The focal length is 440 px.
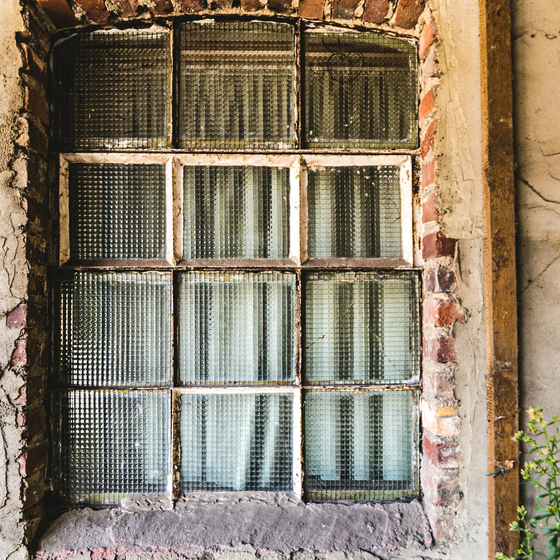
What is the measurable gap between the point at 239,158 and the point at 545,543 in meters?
1.61

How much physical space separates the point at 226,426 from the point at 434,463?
0.71 metres

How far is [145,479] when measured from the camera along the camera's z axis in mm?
1541

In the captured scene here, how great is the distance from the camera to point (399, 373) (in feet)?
5.30

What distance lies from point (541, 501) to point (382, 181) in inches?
45.6

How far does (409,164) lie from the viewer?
161cm

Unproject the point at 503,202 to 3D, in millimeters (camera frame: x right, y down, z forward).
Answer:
(702, -248, 1446)

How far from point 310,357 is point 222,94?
1005 mm

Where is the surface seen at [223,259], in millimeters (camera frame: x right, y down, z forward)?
(-208, -77, 1567)

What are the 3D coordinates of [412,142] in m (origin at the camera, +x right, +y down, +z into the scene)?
(0.48, -0.50, 1.63)

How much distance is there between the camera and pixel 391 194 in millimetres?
1626

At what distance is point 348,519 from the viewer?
1529 mm

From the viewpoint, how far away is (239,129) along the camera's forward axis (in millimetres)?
1570

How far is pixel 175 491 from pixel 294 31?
1705 mm

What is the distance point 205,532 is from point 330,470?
47 centimetres

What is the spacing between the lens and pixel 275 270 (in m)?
1.57

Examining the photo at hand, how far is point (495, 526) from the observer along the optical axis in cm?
144

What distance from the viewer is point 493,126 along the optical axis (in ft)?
4.73
